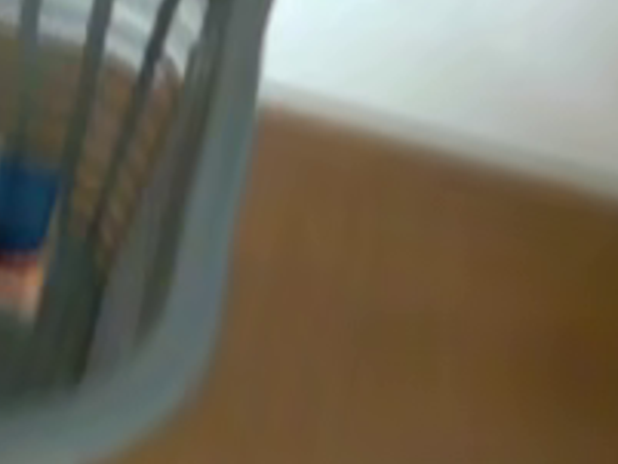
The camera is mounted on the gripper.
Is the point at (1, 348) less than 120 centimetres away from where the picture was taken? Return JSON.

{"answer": true}

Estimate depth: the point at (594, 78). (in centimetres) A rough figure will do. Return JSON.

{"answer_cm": 74}

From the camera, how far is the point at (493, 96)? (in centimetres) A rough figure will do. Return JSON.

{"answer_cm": 76}

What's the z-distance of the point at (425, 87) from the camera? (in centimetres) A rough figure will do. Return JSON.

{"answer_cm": 76}

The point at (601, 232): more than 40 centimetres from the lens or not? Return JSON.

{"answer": true}

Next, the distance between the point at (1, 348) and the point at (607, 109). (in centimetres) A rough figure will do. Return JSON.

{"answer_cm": 47}

